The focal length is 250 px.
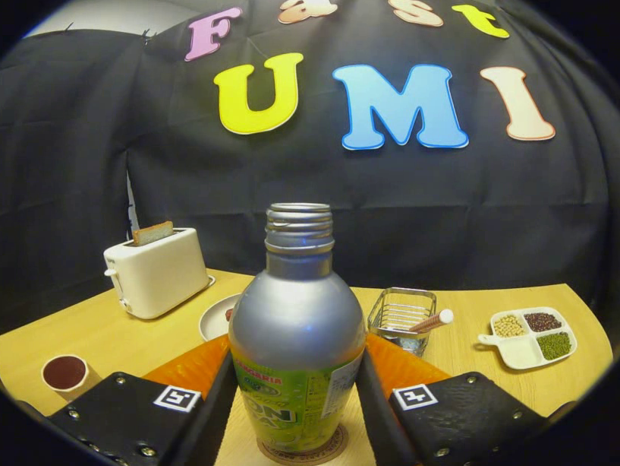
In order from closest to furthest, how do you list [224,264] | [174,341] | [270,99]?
[174,341], [270,99], [224,264]

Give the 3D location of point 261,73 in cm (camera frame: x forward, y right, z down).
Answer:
(57.4, -13.6, -53.6)

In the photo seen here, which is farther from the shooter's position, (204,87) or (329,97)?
(204,87)

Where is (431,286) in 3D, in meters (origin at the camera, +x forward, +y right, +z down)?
(0.539, 0.295, 0.146)

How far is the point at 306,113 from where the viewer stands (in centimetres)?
56.1

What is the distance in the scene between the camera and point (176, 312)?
0.407m

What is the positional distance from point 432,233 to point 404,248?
79 millimetres

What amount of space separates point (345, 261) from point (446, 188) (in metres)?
0.312

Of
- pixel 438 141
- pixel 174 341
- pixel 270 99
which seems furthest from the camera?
pixel 270 99

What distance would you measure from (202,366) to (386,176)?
1.768 ft

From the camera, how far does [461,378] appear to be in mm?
69

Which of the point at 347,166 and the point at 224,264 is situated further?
the point at 224,264

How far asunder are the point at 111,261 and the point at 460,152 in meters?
0.772

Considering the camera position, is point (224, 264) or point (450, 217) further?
point (224, 264)

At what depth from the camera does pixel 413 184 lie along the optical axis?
1.688 feet

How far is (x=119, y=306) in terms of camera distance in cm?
41.2

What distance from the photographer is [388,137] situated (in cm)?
51.4

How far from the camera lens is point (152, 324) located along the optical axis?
357 millimetres

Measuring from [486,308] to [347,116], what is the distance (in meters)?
0.554

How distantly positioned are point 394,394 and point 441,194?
0.530 meters

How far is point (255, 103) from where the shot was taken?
0.599m

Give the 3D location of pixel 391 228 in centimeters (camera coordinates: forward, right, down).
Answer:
(54.8, 18.8, -1.2)

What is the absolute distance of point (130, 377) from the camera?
0.201 feet
